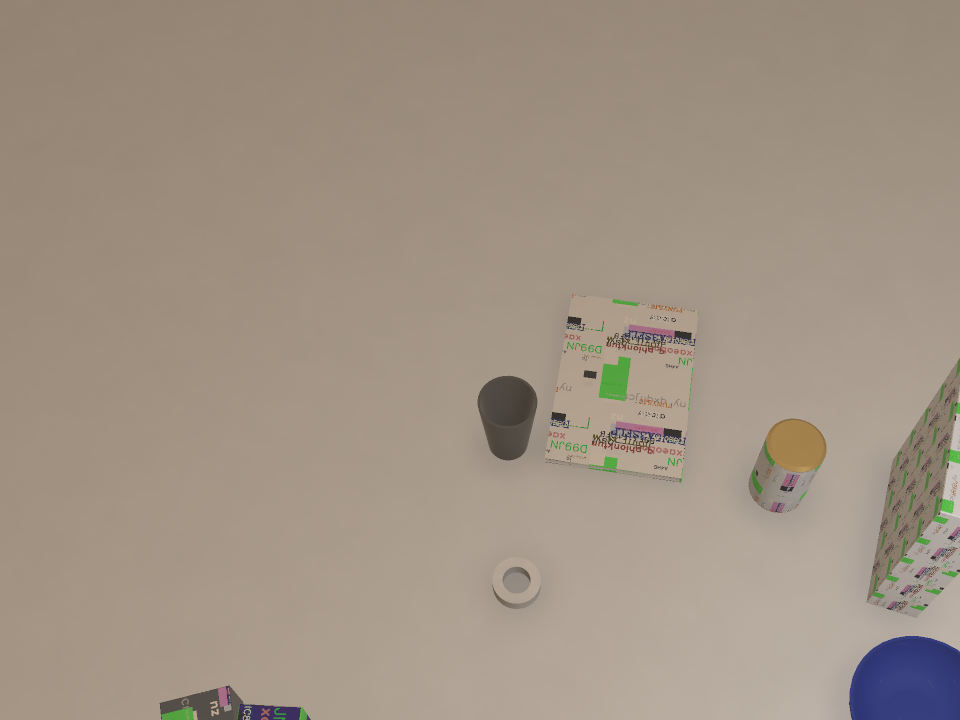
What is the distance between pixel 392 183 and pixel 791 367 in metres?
0.606

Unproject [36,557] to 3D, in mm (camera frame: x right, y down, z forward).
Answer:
(-525, 234, 1350)

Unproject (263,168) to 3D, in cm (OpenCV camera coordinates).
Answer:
(-31.2, -27.6, 164.2)

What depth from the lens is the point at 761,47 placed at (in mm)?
1733

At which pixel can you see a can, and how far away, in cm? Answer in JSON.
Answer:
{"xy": [787, 465], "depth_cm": 124.9}

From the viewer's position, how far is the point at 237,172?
164.0 cm

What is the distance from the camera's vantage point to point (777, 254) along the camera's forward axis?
1.539m

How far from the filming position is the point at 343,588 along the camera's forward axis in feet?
4.329

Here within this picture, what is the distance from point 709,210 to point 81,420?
0.880 meters

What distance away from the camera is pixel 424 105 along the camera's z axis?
5.558 feet

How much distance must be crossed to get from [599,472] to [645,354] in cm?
17.2

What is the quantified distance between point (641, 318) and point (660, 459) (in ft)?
0.663

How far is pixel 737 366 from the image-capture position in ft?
4.767

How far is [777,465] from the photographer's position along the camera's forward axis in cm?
125.6

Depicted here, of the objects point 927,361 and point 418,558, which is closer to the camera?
point 418,558

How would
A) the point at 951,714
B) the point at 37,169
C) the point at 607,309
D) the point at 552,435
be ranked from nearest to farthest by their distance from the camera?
the point at 951,714
the point at 552,435
the point at 607,309
the point at 37,169

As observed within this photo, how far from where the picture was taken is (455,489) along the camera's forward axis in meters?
1.378
